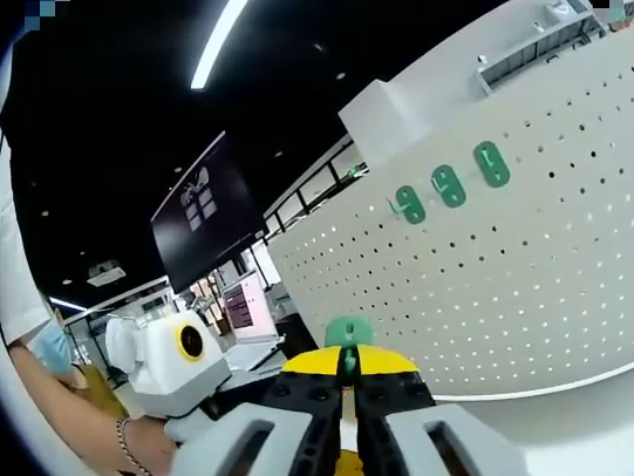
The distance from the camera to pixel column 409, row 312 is 0.308 m.
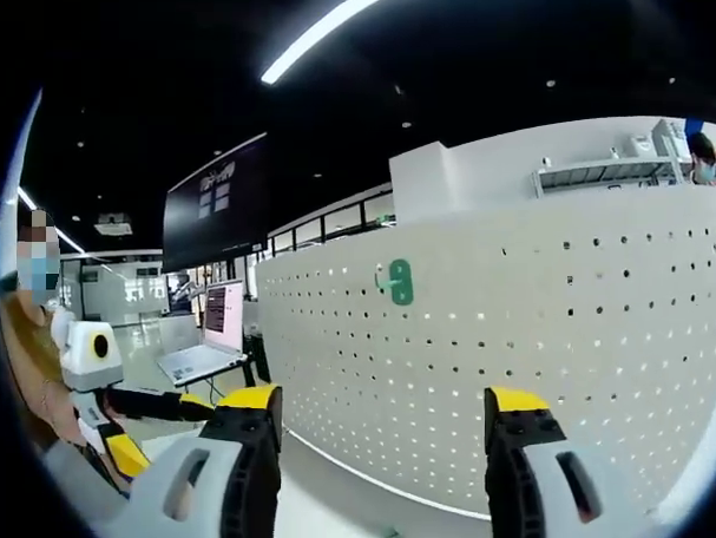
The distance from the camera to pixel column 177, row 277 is 4.399 m.
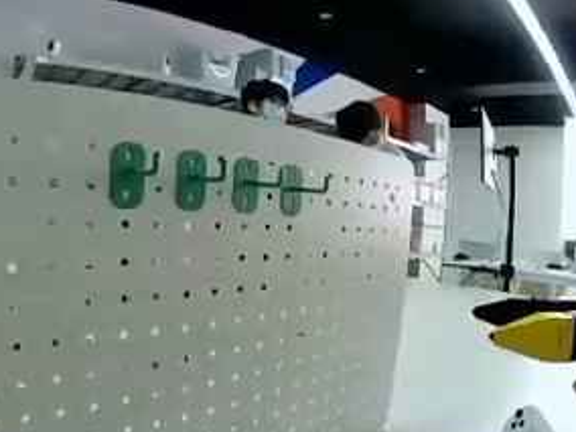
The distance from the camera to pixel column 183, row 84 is 2.502 m.
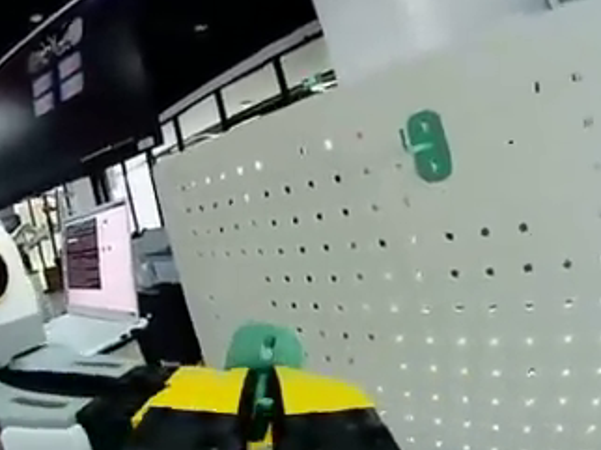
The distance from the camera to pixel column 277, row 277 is 0.361 m.
